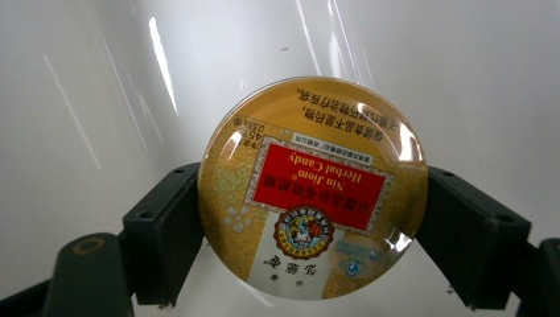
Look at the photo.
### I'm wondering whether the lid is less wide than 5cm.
no

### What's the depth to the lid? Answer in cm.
approx. 8.2cm

